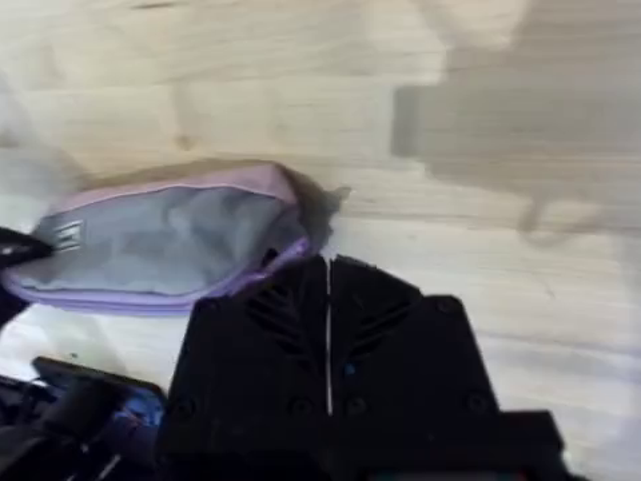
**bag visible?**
Yes

